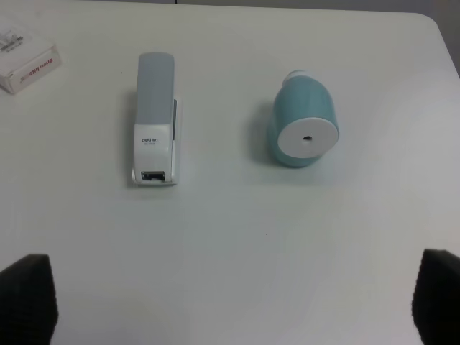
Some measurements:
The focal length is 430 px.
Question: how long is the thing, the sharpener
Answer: approx. 0.099 meters

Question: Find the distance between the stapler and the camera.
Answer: approx. 0.431 meters

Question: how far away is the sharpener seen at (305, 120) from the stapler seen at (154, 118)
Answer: approx. 0.147 meters

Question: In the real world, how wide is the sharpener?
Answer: approx. 0.068 meters

